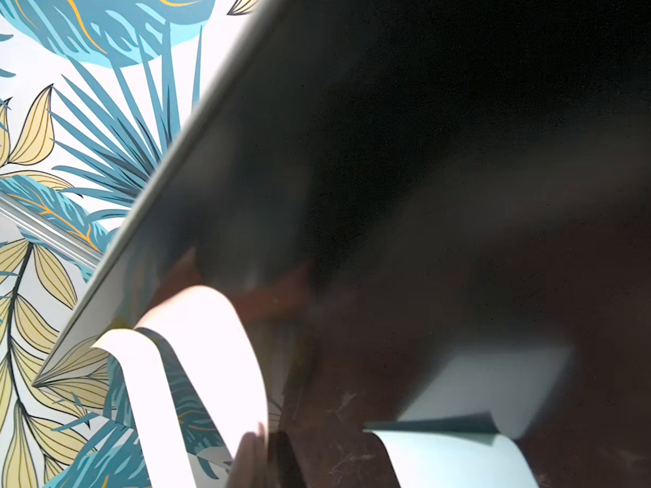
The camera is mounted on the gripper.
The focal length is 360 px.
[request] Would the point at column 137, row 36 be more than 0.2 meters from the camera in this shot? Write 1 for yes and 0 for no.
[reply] 1
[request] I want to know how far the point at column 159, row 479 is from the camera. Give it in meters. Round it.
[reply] Approx. 0.14 meters
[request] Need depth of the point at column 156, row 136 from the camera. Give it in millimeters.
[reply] Approx. 515 millimeters
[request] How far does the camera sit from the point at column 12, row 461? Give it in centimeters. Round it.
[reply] Approx. 56 centimeters
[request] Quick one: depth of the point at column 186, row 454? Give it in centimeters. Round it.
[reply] Approx. 13 centimeters
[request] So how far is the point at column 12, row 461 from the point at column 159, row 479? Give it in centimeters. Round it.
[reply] Approx. 70 centimeters
